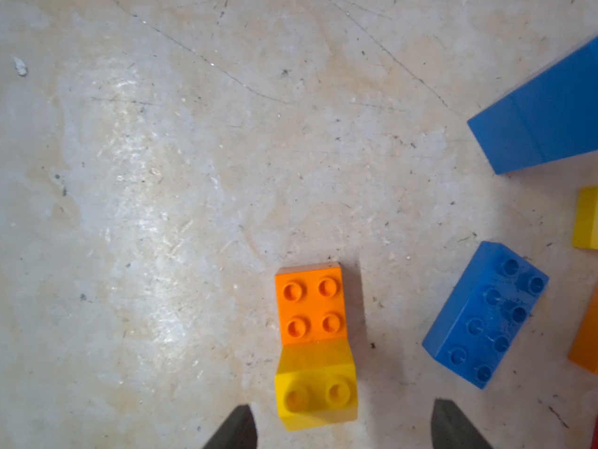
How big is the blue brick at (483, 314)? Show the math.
True size ≈ 6.3 cm
Edges: (450, 369), (518, 256)
Apparent size = √((518 − 450)² + (369 − 256)²) = 132 px
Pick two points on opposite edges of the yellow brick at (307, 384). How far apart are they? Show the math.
True size ≈ 3.3 cm
Edges: (275, 389), (356, 379)
Apparent size = √((356 − 275)² + (389 − 379)²) = 82 px
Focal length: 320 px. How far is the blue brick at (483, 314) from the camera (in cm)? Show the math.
Distance from the camera = focal length × true size ÷ apparent size = 320 × 6.3 ÷ 132 = 15.3 cm
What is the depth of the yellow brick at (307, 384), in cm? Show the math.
Distance from the camera = focal length × true size ÷ apparent size = 320 × 3.3 ÷ 82 = 12.9 cm
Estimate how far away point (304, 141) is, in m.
0.165
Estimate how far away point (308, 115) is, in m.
0.164
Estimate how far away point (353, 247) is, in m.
0.171
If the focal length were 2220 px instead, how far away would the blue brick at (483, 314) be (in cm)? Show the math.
Distance from the camera = focal length × true size ÷ apparent size = 2220 × 6.3 ÷ 132 = 106.0 cm
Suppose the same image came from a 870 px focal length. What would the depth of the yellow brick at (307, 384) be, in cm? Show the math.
Distance from the camera = focal length × true size ÷ apparent size = 870 × 3.3 ÷ 82 = 35.0 cm
